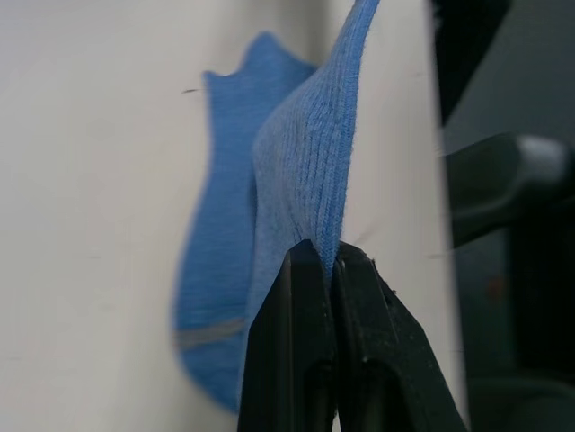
Need to know how much deeper the surface at (207, 314) is than the surface at (333, 168). In inches, please. Tell me briefly.

3.5 inches, approximately.

Does the surface at (326, 270) or the surface at (181, 293) sit farther from the camera? Tell me briefly.

The surface at (181, 293) sits farther back.

please estimate depth for the surface at (334, 255)
In inches, please. Tell me briefly.

3.1 inches from the camera.

Would you say the surface at (184, 212) sits under 3.3 inches away from the camera? Answer yes or no.

No

How long would a straight line from the surface at (333, 168) to the surface at (334, 255) be? In inches, please. Tell me briefly.

Approximately 0.9 inches.

